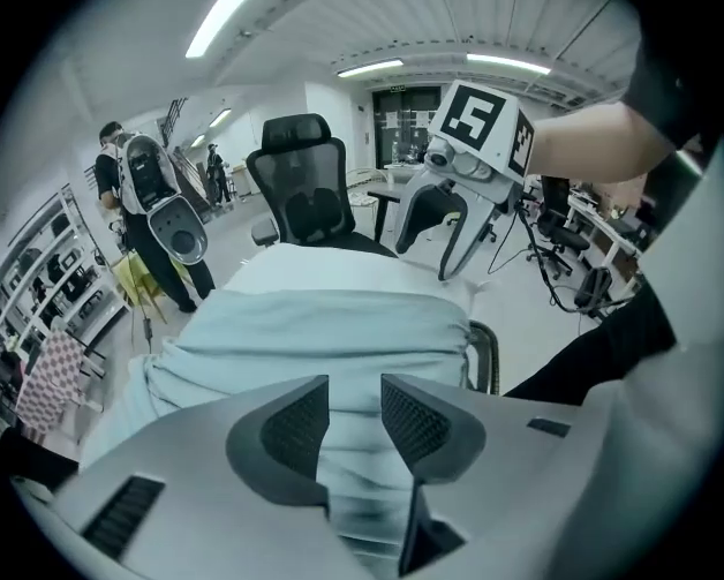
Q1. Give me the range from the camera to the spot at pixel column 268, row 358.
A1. 147 mm

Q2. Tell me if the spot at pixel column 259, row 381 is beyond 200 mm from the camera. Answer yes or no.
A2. No

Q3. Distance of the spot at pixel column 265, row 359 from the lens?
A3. 146 mm

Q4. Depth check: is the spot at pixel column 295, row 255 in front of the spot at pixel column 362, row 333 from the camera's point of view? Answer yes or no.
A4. No

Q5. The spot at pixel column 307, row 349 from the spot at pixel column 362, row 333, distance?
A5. 54 mm

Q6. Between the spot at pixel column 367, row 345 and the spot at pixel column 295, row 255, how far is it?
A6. 175 mm

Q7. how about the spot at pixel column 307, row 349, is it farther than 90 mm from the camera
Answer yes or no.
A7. Yes

